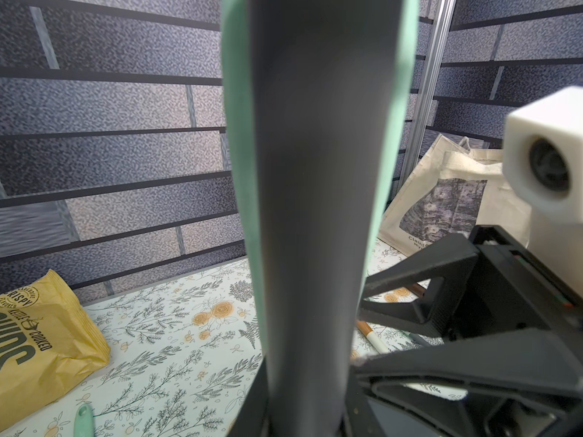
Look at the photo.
**Question:** From where the camera is, is pixel x=488, y=200 the more distant one compared to pixel x=522, y=138?
**Answer:** Yes.

**Question:** Would pixel x=155, y=64 be more than 0.3 m from the camera in this shot?
**Answer:** Yes.

**Question:** Pixel x=184, y=211 and pixel x=466, y=113: which is further from the camera?
**Answer:** Pixel x=466, y=113.

**Question:** pixel x=56, y=217 vs pixel x=567, y=144, which is further away
**Answer:** Pixel x=56, y=217.

**Question:** Pixel x=56, y=217 to pixel x=184, y=211, how far in m? Round it.
**Answer:** 0.21 m.

